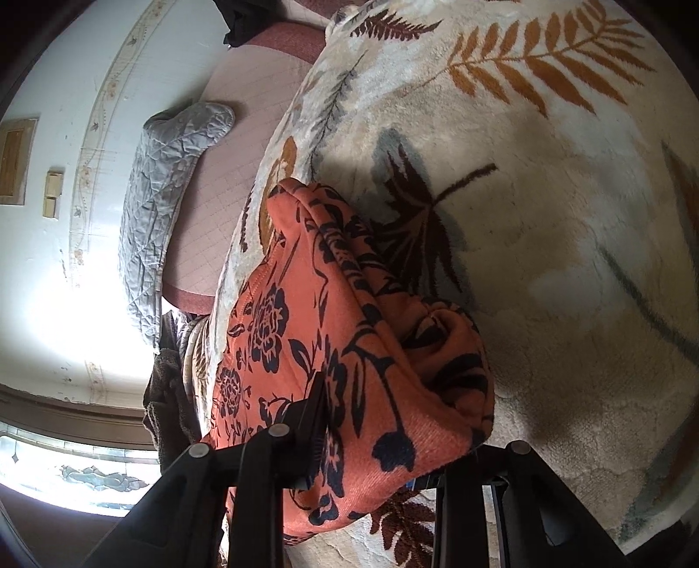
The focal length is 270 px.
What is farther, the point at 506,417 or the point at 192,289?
the point at 192,289

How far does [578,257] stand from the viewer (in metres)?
0.070

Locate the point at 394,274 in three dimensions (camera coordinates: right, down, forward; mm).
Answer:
(23, -19, 151)

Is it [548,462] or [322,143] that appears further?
[322,143]

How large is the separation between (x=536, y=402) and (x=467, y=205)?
0.091 m

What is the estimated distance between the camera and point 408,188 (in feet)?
0.467

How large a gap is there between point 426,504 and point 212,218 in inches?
25.33

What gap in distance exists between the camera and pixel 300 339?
0.170 m

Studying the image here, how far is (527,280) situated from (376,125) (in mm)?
151

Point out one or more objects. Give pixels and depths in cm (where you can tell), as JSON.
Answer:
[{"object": "orange black-flowered fleece garment", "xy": [350, 350]}, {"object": "leaf-patterned bed blanket", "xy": [546, 219], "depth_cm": 8.0}]

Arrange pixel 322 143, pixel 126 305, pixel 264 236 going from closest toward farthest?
1. pixel 322 143
2. pixel 264 236
3. pixel 126 305

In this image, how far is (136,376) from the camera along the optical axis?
1.006 meters

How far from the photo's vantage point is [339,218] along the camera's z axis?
6.17 inches

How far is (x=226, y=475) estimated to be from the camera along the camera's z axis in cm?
6.2

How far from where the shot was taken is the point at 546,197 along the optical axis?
7.9 centimetres

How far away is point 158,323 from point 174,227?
10.19 inches

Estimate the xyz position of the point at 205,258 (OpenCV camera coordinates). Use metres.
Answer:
(-0.370, -0.124, 0.586)

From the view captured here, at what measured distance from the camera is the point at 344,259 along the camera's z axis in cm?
12.2
